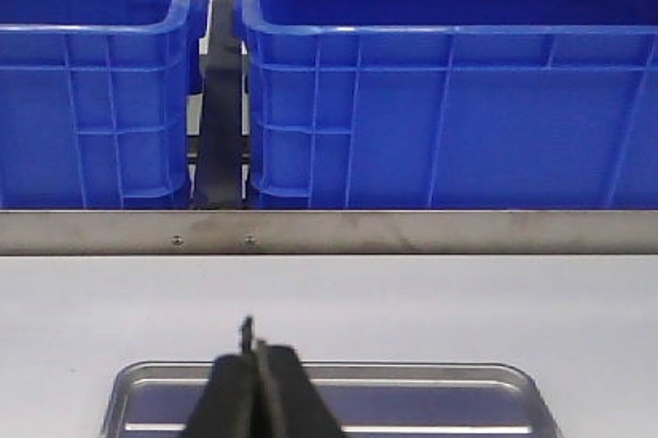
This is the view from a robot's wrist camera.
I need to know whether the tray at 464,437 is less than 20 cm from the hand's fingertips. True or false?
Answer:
false
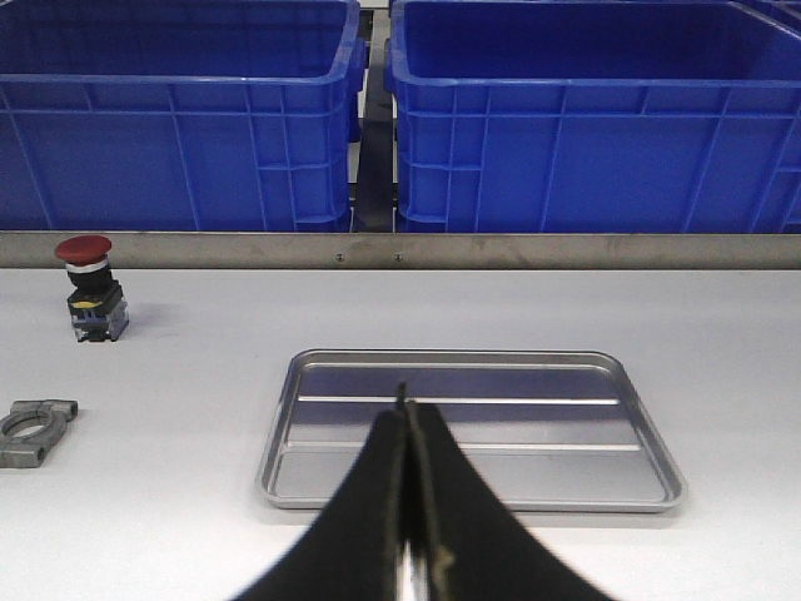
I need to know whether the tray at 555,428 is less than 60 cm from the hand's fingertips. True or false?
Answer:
true
